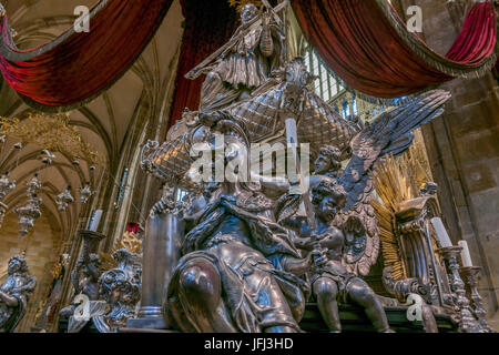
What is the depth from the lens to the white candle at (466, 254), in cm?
231.0
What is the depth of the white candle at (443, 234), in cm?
217.4
